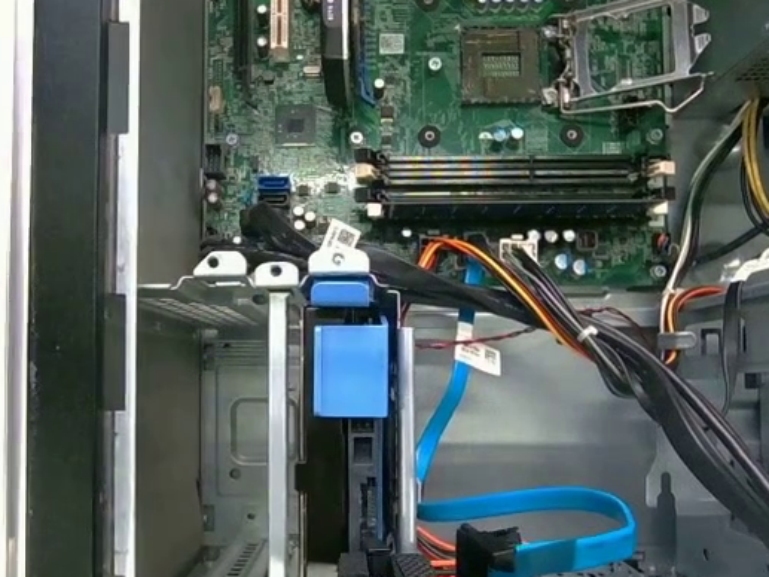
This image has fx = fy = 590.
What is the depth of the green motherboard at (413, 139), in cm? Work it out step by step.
Physical size ≈ 24.2 cm
Edges: (207, 139), (667, 139)
Size in pixels = 667 − 207 = 460 px
Depth = focal length × physical size ÷ size in pixels = 590 × 24.2 ÷ 460 = 31.0 cm
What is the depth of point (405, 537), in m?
0.175
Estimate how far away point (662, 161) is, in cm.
28.9
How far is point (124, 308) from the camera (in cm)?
16.0
